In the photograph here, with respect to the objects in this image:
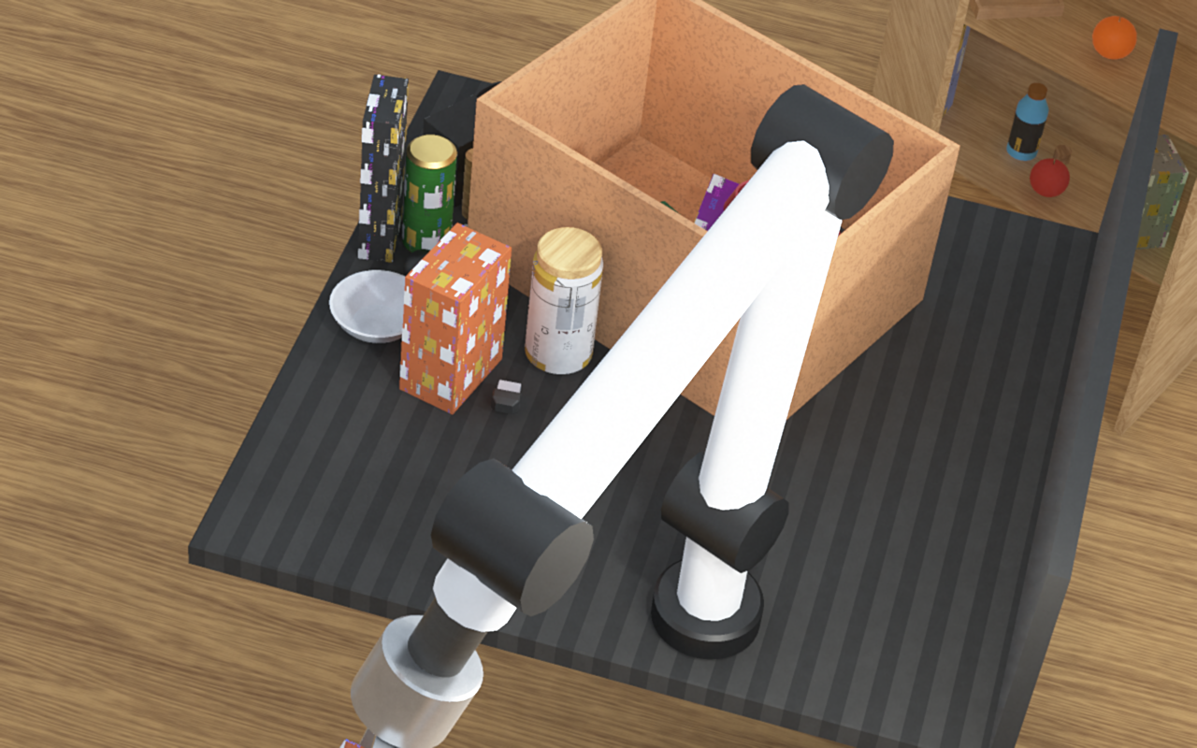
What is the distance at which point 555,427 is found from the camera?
1.950 metres

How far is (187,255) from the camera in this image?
4026 mm

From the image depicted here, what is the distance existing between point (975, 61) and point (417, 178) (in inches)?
74.22

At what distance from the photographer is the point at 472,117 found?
2.892 metres

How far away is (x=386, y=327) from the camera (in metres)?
2.770

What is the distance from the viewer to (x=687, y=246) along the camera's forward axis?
261.3 centimetres

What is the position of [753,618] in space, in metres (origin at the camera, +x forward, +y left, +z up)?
(2.494, -0.146, -0.231)

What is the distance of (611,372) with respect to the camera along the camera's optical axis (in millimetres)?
1979

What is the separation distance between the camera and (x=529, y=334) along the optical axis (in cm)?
273.0

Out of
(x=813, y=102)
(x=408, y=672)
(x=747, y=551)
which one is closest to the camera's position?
(x=408, y=672)

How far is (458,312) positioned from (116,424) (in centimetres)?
130.4

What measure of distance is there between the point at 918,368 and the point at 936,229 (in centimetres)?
14.9

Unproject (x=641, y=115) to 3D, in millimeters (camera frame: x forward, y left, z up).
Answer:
(3006, -49, 294)

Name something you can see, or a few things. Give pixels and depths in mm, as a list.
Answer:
- jar (564, 300): 2666 mm
- plug (506, 397): 2692 mm

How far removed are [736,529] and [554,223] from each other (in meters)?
0.494

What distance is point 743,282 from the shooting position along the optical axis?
2053mm

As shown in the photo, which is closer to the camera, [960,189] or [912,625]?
[912,625]

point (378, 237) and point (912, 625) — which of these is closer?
point (912, 625)
